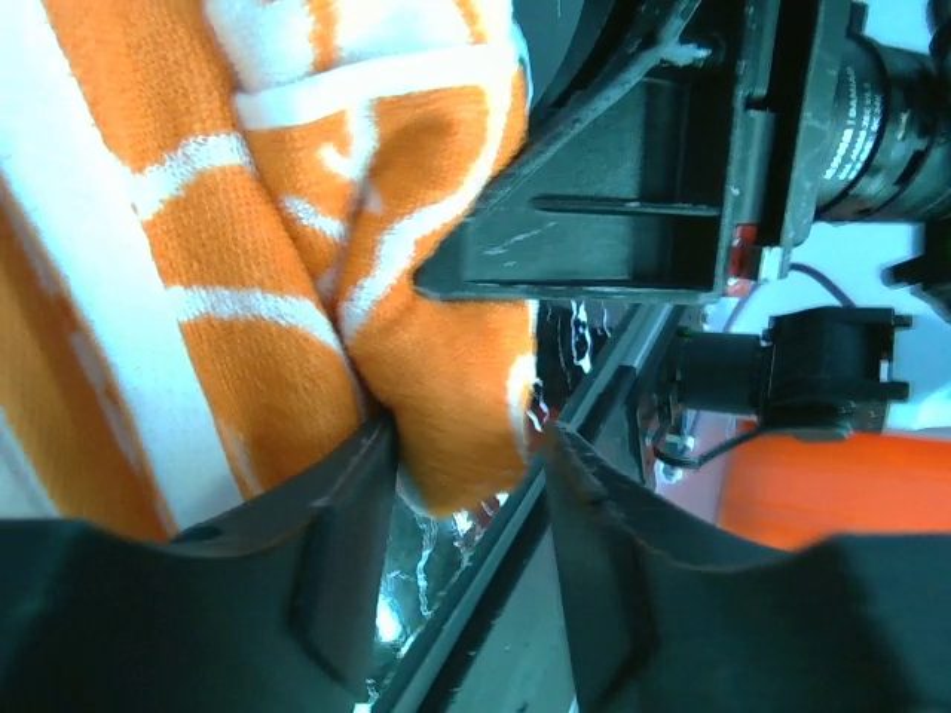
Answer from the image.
### Is the cloth at (x=232, y=174) leftward or rightward of the gripper?
left

### Report the depth value at the cloth at (x=232, y=174). In metres, please.
0.109

